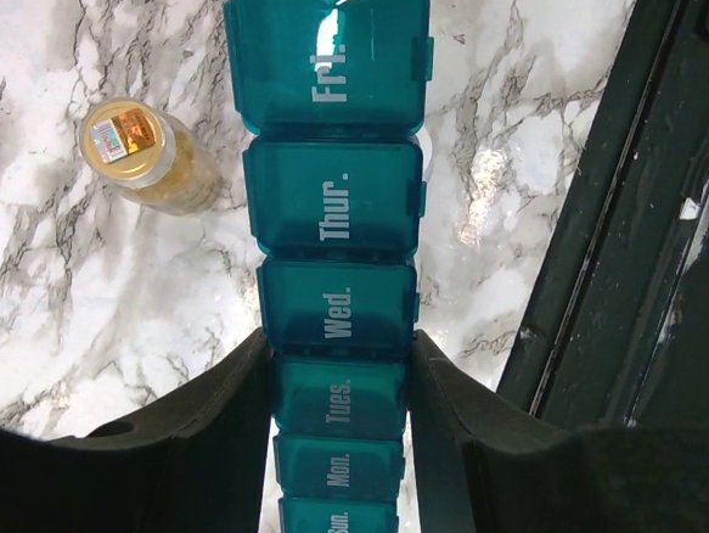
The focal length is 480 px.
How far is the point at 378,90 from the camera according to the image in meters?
0.101

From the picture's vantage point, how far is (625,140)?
1.105 feet

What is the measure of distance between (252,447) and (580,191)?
303 millimetres

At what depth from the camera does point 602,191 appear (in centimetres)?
33.5

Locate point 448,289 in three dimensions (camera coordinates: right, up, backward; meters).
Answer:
(0.064, -0.015, -0.325)

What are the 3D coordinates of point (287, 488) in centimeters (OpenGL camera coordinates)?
(-2.1, -7.1, -15.0)

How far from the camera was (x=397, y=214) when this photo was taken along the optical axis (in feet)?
0.366

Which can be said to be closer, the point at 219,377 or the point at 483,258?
the point at 219,377

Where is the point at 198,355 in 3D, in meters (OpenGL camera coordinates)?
(-0.103, -0.059, -0.315)

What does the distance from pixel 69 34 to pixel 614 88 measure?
1.218 feet

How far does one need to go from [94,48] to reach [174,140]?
0.141 meters

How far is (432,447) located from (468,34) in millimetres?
312

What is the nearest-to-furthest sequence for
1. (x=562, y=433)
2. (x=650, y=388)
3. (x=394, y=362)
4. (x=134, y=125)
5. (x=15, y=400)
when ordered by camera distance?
(x=562, y=433) < (x=394, y=362) < (x=134, y=125) < (x=15, y=400) < (x=650, y=388)

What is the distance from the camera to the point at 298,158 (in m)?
0.108

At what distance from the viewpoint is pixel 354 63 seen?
100mm

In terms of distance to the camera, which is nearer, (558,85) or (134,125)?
(134,125)

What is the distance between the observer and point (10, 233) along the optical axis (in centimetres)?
30.9

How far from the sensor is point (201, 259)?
31.6 centimetres

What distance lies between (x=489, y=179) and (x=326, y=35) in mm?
250

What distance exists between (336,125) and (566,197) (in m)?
0.273

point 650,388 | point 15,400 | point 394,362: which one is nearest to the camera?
point 394,362

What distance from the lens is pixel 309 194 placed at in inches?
4.38

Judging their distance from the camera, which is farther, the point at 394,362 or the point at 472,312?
the point at 472,312
